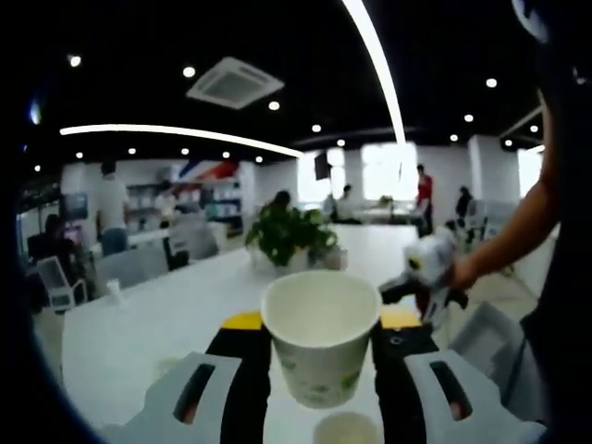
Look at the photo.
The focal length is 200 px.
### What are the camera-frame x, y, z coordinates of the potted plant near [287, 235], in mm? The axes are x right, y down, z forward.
(-104, 32, 736)

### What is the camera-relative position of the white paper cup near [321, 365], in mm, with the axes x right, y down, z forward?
(3, 67, 78)

